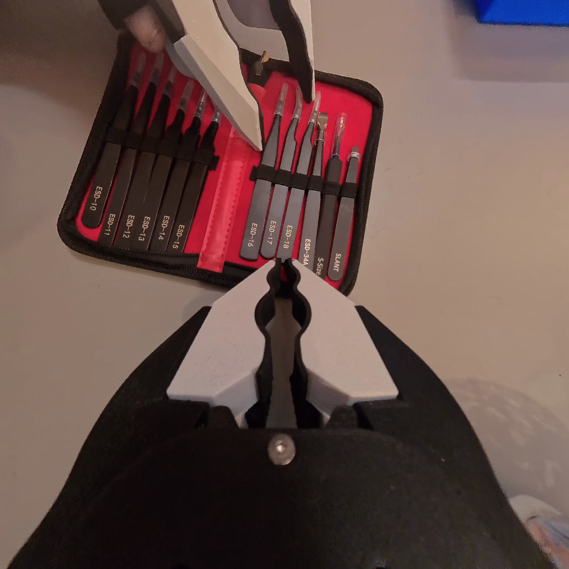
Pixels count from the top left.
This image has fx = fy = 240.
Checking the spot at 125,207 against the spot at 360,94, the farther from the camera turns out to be the spot at 360,94.
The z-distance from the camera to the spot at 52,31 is 166 mm.
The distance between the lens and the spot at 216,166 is 159 mm.
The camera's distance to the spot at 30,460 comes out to 134 mm.
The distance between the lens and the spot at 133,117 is 158 mm.
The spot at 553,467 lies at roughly 159 mm from the camera.
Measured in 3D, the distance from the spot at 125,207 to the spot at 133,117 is 63 mm.
